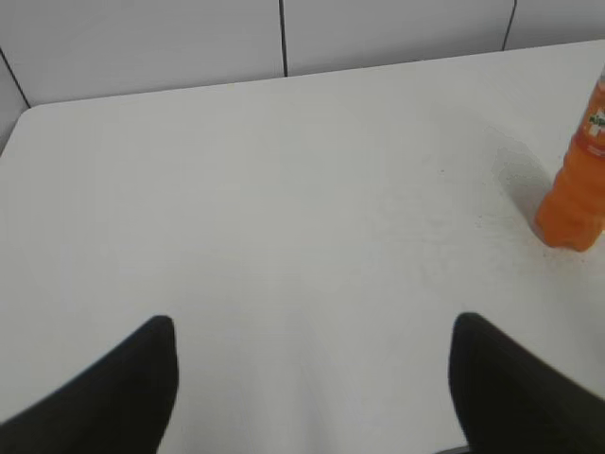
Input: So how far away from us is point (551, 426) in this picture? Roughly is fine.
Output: It's roughly 7 centimetres from the lens.
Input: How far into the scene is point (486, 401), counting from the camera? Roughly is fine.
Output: That's 10 centimetres.
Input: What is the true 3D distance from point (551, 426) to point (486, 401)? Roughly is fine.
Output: I'd say 2 centimetres.
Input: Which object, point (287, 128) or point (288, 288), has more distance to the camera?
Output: Point (287, 128) sits farther back.
